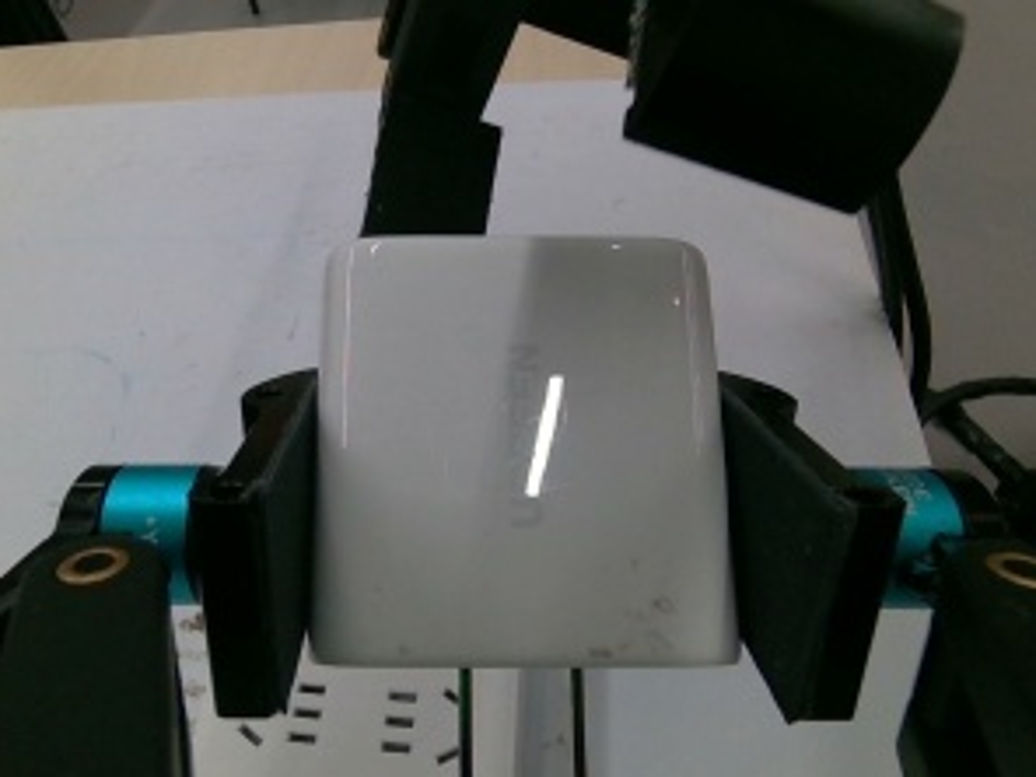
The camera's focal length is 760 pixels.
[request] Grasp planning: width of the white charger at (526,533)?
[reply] Approximately 0.041 m.
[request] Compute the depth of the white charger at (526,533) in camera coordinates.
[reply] The depth is 0.075 m.
